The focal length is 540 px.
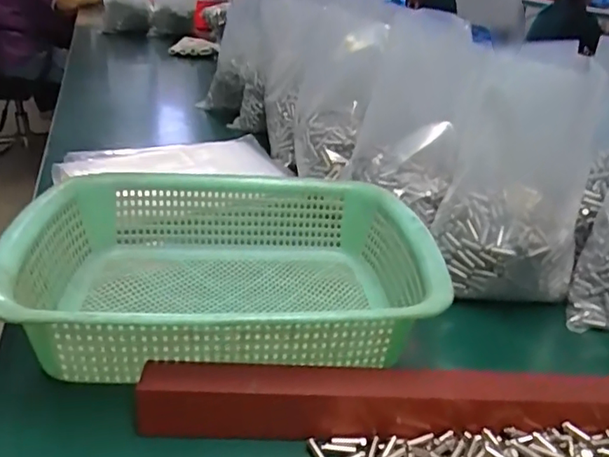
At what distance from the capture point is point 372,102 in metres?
0.529

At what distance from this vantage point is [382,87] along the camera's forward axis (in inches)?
20.73

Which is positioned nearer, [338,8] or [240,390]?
[240,390]

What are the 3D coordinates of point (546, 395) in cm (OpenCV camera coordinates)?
(15.6, 10.7, 34.1)

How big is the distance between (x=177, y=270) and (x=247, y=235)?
7.0 cm

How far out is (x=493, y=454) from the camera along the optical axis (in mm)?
308

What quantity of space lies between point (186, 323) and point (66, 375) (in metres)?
0.091

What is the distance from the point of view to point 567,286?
1.586 feet

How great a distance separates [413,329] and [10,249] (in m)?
0.328

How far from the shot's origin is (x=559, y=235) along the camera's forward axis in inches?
17.65

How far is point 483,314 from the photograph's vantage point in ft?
1.608

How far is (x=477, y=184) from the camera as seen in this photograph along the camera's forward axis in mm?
504

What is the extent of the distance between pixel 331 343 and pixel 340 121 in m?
0.354

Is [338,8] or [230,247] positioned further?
[338,8]

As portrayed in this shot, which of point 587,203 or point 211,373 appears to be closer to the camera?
point 211,373

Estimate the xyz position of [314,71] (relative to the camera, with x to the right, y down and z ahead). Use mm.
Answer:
(13, -205, 704)

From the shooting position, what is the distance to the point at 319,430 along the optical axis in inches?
13.30

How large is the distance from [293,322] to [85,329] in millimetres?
117

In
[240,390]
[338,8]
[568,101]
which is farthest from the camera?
[338,8]

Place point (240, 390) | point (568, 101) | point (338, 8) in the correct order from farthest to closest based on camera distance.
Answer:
1. point (338, 8)
2. point (568, 101)
3. point (240, 390)

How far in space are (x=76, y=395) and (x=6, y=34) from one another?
1.680 metres

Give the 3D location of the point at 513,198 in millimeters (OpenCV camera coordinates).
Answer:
(194, -28, 494)

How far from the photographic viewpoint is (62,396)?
0.337m
